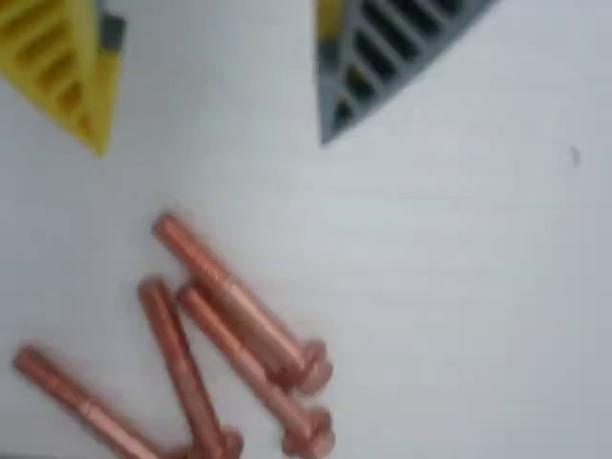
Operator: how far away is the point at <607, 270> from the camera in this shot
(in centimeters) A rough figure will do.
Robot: 21
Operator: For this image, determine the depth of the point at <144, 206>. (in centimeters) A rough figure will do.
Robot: 19
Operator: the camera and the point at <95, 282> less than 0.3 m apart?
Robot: yep
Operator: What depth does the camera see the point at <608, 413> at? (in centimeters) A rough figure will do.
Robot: 21
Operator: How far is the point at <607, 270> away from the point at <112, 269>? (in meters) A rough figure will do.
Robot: 0.23
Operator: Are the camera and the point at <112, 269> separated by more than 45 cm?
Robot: nope
